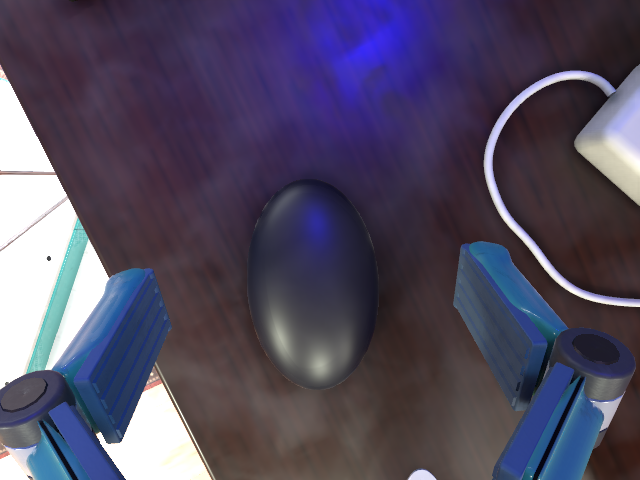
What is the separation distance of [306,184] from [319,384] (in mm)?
91

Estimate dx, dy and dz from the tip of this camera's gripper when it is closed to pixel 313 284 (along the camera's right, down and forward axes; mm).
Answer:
(0, 4, 39)

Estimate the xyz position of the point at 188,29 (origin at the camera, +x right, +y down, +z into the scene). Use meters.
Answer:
(-0.064, -0.103, 0.201)

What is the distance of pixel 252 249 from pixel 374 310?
0.203 ft

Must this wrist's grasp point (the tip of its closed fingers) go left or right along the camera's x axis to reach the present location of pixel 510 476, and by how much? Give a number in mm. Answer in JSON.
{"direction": "right", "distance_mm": 35}

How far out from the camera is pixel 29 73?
0.20 meters

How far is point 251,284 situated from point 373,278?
0.180ft

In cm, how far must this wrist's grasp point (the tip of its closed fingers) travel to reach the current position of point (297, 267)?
4.0

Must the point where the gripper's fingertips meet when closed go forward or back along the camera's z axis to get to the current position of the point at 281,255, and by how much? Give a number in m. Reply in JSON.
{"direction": "forward", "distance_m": 0.041}

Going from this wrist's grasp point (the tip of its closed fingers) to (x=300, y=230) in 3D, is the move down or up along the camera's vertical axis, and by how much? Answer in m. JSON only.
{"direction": "up", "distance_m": 0.019}

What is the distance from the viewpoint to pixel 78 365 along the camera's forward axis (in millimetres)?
97

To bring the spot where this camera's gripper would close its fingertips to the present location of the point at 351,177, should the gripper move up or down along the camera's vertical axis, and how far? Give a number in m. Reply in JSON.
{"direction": "up", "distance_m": 0.046}

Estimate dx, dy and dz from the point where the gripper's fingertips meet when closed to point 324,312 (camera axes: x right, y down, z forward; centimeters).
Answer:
(0.5, 1.6, 4.1)

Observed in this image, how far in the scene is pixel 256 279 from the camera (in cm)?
18.1

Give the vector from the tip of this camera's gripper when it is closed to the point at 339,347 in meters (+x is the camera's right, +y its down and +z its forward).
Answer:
(0.012, 0.032, 0.045)

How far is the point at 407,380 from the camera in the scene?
213 mm

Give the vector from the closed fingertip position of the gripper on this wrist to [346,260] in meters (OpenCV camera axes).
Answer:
(0.015, -0.006, 0.042)

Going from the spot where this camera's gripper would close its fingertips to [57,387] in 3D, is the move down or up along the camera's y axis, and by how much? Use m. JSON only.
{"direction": "down", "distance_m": 0.017}

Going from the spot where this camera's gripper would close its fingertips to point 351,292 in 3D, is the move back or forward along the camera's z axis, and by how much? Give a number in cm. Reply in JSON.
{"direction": "forward", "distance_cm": 4.3}

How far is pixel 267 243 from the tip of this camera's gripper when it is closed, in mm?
50
